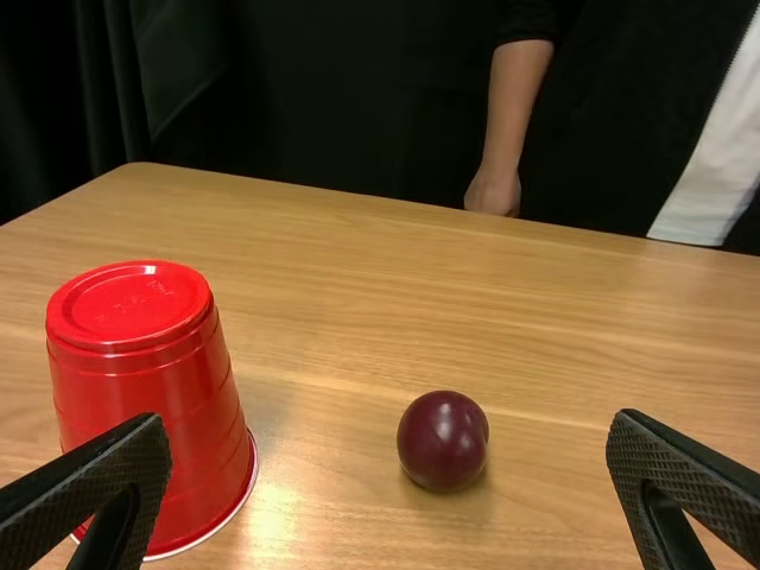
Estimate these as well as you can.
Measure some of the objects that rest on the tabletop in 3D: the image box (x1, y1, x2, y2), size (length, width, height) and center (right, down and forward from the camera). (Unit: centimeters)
1. dark purple ball: [397, 391, 489, 493]; [4.6, 3.6, 4.7]; [3.2, 9.0, 25.1] cm

